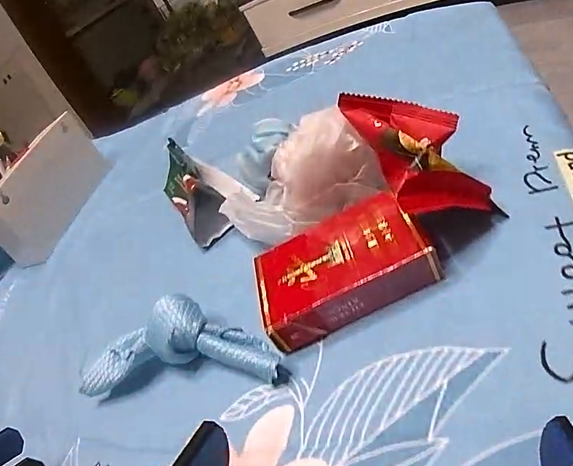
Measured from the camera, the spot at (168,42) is 200 centimeters away.
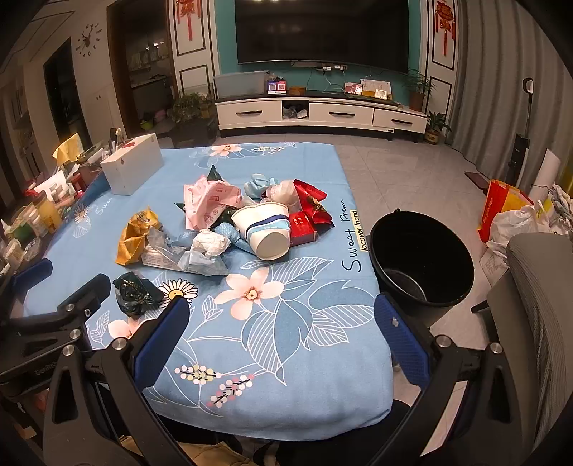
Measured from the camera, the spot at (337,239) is 37 centimeters away.
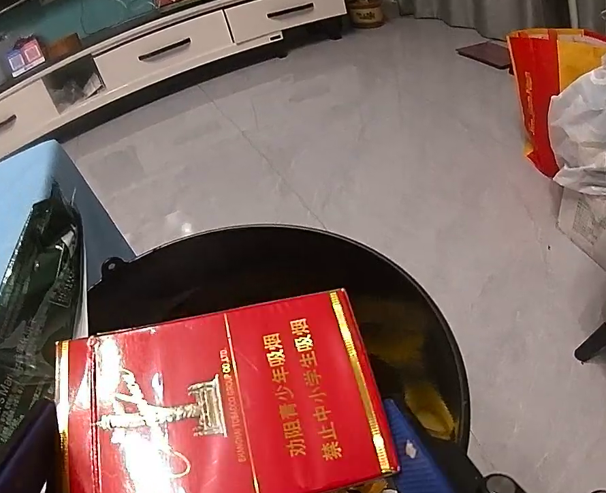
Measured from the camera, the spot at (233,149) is 125 centimeters away.
